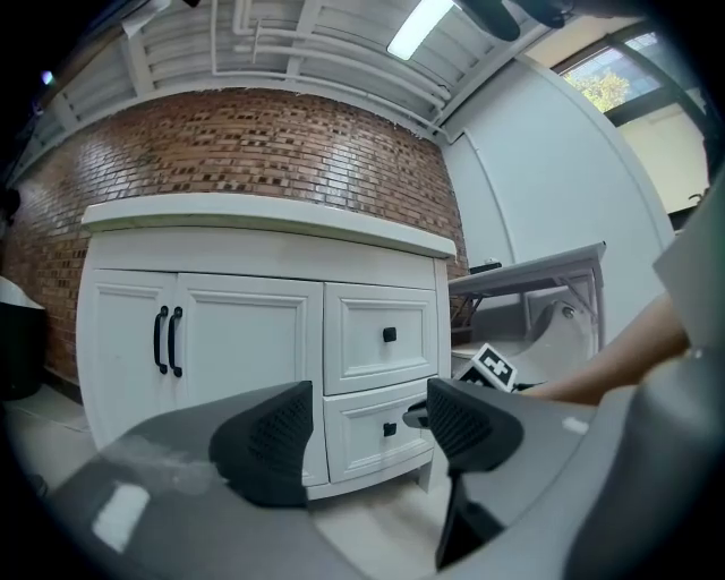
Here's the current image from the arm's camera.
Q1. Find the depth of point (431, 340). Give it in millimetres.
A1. 406 millimetres

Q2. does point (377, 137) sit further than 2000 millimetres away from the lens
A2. no

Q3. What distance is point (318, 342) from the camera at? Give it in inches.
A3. 12.2 inches

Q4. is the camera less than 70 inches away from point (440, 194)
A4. yes

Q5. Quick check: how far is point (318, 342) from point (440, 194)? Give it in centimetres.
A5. 136.6 centimetres

